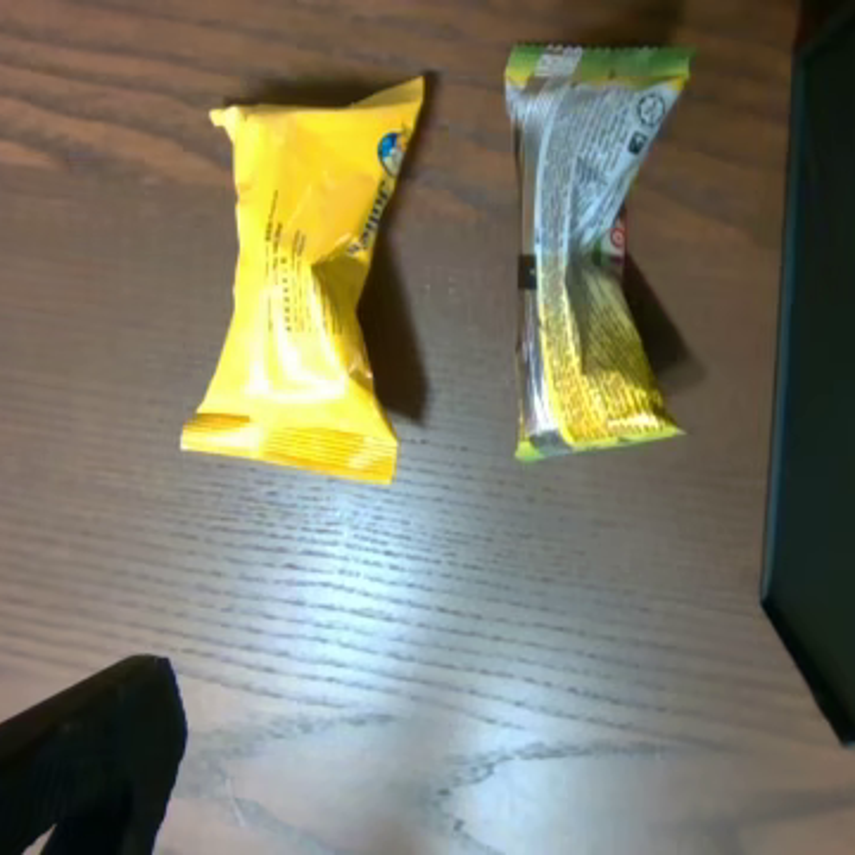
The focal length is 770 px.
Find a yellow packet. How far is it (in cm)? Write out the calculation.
Pixel: (290, 412)
Edges: (287, 464), (312, 111)
Span in the image = √((312 - 287)² + (464 - 111)²) = 354 px
True span ≈ 10.1 cm
Depth = focal length × true span / span in the image = 770 × 10.1 / 354 = 22.0 cm
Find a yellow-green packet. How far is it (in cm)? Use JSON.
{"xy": [590, 96], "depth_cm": 20.7}
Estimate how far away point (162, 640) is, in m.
0.279
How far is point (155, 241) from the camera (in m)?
0.247
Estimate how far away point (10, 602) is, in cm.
27.7
